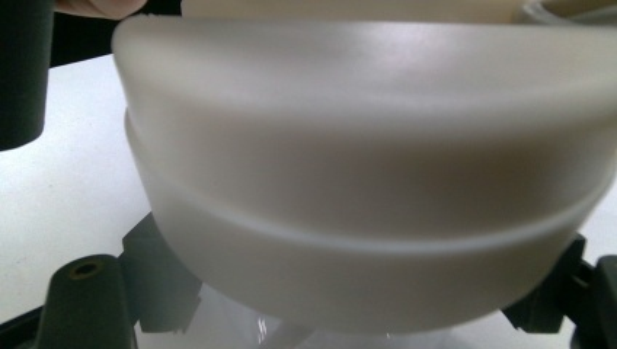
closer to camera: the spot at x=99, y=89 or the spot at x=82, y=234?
The spot at x=82, y=234 is the nearer one.
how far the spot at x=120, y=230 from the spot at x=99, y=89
My estimate is 21.0 cm.
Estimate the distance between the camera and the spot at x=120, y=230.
It's roughly 16.7 cm from the lens.
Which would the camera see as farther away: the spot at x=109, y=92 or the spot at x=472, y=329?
That's the spot at x=109, y=92.
